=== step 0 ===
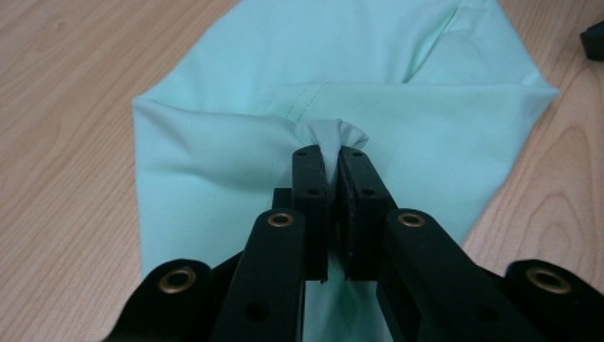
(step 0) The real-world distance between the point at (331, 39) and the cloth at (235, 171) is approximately 96 millimetres.
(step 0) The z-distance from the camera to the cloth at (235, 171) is 130 millimetres.
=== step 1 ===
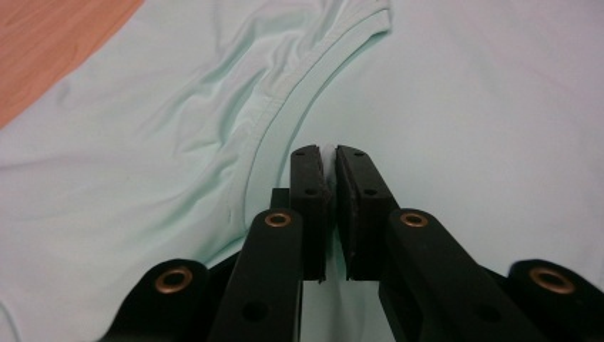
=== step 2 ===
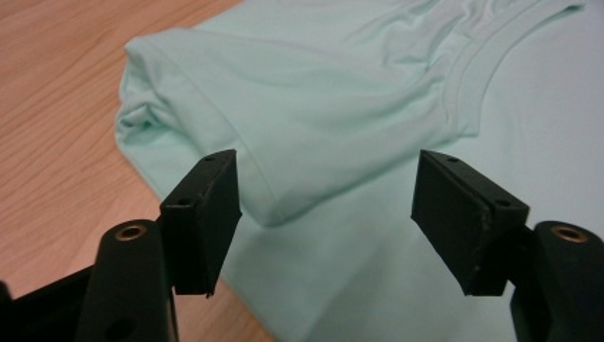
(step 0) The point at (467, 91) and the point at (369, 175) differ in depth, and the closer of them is the point at (369, 175).
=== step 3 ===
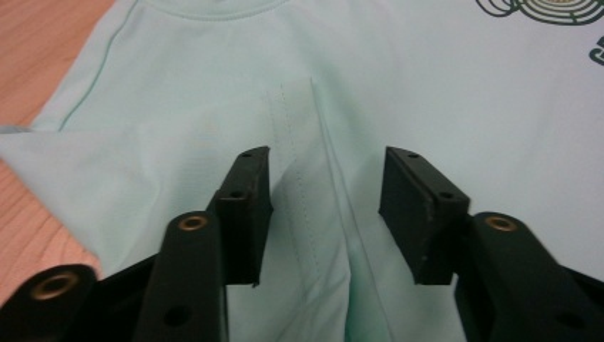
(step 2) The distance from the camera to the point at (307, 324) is 92 millimetres.
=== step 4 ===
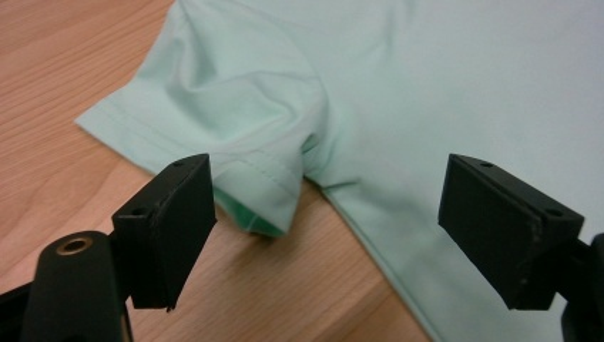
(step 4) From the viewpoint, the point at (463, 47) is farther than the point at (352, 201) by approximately 40 millimetres.
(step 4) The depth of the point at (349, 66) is 160 millimetres.
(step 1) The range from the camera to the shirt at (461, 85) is 147 millimetres.
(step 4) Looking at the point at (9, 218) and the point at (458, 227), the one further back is the point at (9, 218).
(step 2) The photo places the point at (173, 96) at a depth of 145 millimetres.
